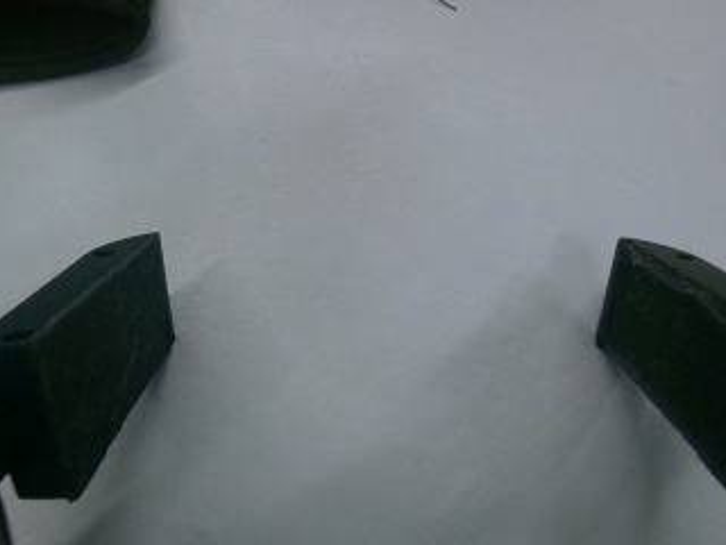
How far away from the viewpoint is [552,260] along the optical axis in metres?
0.110

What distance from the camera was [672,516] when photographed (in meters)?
0.089

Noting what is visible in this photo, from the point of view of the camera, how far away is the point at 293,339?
100 mm

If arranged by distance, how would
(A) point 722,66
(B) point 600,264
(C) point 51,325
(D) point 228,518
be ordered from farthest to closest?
(A) point 722,66 → (B) point 600,264 → (D) point 228,518 → (C) point 51,325

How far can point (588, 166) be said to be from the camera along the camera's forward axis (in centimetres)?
12.1

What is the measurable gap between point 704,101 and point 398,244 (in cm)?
9.5

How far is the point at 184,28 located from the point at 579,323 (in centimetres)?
12.8

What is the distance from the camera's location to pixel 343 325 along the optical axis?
102 mm

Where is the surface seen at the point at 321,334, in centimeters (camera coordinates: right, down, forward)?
(-0.9, 1.3, 10.1)

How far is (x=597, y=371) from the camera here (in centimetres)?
10.0

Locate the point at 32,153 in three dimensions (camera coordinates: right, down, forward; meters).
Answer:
(-0.079, -0.029, 0.116)

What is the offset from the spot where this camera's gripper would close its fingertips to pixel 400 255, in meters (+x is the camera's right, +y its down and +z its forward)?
(0.005, 0.001, 0.001)

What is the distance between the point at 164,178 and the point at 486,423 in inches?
3.51

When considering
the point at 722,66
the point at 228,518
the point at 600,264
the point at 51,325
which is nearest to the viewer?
the point at 51,325

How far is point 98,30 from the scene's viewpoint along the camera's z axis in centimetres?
13.0

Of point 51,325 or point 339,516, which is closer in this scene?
point 51,325

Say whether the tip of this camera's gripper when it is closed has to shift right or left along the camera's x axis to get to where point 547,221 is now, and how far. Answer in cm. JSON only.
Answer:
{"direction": "right", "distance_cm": 4.0}

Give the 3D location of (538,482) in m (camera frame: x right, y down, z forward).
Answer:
(0.032, 0.038, 0.090)

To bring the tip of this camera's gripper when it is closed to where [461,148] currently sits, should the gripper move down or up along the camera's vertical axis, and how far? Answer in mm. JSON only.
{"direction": "up", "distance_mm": 26}

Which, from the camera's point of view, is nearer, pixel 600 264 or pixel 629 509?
pixel 629 509

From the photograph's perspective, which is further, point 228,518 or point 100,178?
point 100,178

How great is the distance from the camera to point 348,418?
0.094 m

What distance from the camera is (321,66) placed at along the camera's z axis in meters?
0.132

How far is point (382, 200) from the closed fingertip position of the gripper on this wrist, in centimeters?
1.4

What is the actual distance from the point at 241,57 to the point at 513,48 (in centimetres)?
7.5

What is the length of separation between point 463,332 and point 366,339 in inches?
0.80

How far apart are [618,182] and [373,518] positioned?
0.095 m
